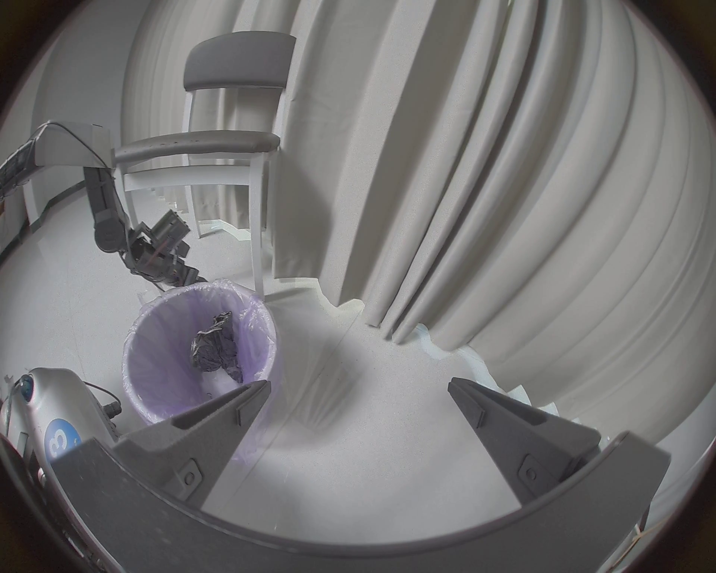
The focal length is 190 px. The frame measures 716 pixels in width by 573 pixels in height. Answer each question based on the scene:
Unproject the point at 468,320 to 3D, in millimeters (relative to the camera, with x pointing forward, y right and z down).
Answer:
(461, 291, 88)

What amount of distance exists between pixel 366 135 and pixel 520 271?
1.467ft

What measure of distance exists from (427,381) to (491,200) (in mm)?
488

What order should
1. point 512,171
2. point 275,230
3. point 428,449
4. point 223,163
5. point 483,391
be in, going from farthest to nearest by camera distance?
point 275,230, point 428,449, point 223,163, point 512,171, point 483,391

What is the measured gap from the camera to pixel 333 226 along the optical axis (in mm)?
523

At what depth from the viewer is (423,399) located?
0.47 metres

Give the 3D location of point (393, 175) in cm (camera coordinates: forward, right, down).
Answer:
(37.6, 7.8, -23.8)

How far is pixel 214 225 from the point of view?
2.530ft

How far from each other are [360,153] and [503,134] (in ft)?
0.94

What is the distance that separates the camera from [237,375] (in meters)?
0.32

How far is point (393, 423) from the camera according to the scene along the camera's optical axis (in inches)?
15.90

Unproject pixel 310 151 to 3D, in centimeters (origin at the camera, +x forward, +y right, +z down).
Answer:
(39.4, -11.3, -31.9)

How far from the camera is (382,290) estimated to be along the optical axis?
49.0cm

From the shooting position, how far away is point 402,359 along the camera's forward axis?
0.55 m

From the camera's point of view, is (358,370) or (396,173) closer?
(396,173)

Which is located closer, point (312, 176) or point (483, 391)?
point (483, 391)

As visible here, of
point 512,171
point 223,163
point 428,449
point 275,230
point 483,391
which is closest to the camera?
point 483,391

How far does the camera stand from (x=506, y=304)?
0.44 metres

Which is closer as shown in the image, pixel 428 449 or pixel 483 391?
pixel 483 391

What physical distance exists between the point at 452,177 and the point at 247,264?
70.3cm

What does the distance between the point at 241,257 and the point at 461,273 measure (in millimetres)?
757

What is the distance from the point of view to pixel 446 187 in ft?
1.00

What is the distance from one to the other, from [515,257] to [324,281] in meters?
0.52
